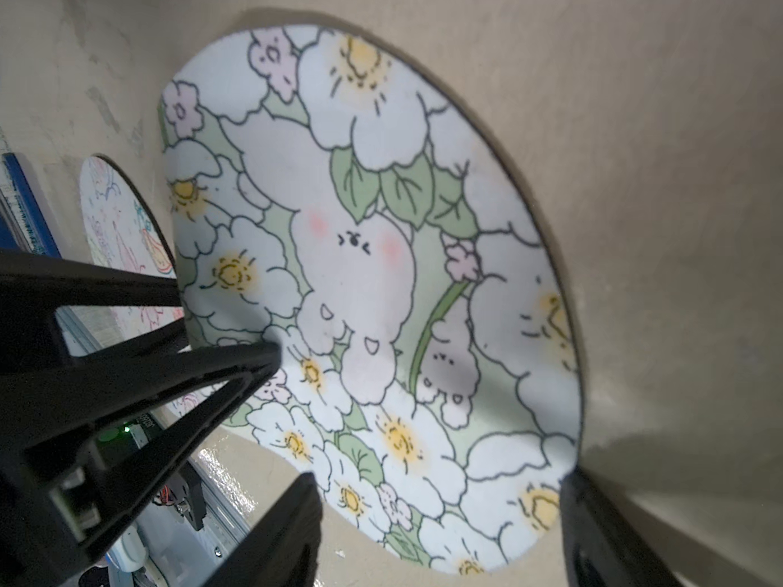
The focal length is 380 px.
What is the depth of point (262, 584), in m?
0.066
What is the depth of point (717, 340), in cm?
6.9
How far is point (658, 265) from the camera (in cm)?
7.1
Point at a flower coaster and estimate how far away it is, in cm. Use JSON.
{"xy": [358, 243], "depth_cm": 11.3}
